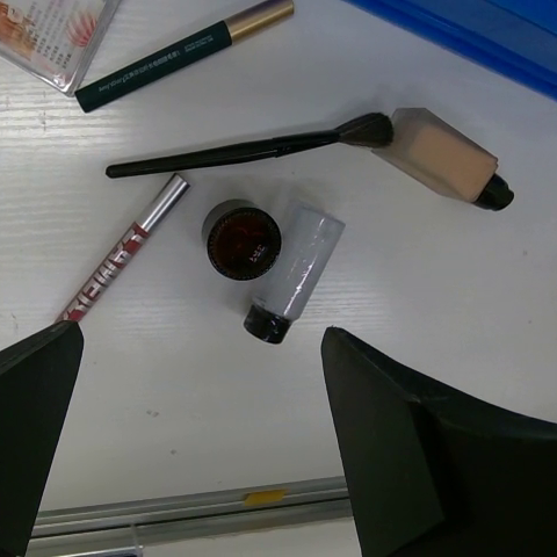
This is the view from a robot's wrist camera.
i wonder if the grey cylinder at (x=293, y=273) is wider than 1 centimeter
Yes.
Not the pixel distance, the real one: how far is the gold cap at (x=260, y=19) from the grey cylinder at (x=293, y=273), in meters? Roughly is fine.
0.15 meters.
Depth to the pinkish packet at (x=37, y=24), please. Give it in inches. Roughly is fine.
9 inches.
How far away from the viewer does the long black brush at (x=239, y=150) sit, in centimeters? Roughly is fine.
28 centimeters.
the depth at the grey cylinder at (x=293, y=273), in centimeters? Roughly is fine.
29 centimeters.
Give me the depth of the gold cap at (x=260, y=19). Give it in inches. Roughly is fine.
10 inches.
